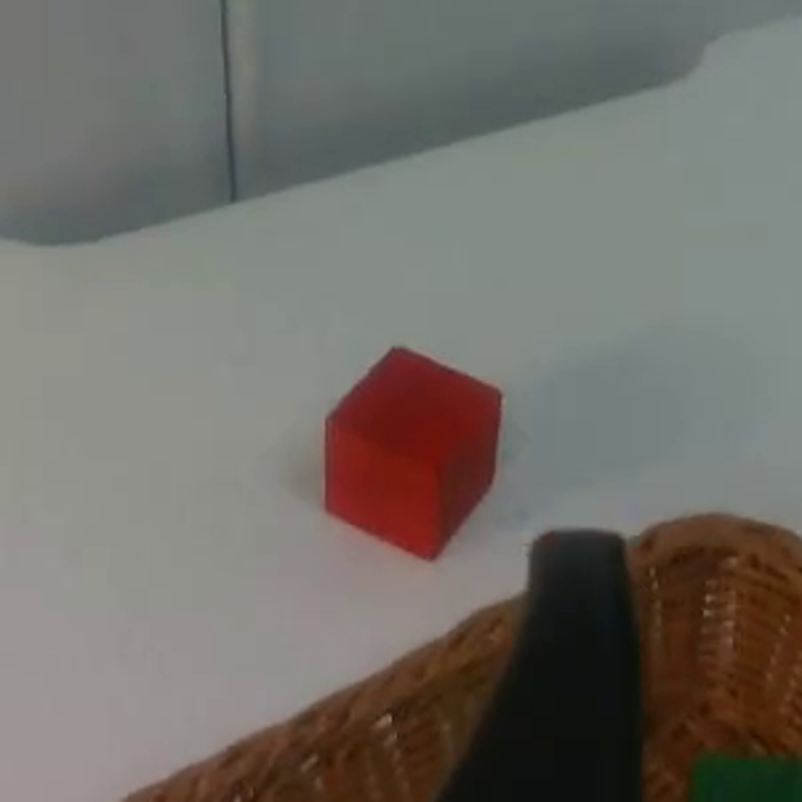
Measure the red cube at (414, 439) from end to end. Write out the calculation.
Real size: about 6.7 cm
Opposite edges: (369, 531), (450, 369)
Size in the image = sqrt((450 - 369)^2 + (531 - 369)^2) = 181 px
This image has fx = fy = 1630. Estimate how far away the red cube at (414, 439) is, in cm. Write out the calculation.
Depth = focal length * real size / size in the image = 1630 * 6.7 / 181 = 60.3 cm
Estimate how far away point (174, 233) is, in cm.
75.4
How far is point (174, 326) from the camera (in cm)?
70.2
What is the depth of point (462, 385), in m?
0.61
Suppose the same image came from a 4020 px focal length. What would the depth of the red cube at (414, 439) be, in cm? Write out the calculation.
Depth = focal length * real size / size in the image = 4020 * 6.7 / 181 = 148.8 cm
